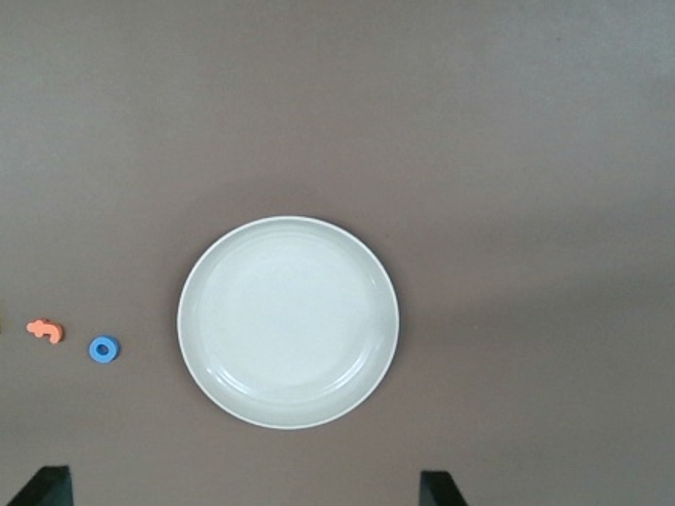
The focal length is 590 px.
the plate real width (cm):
19.8
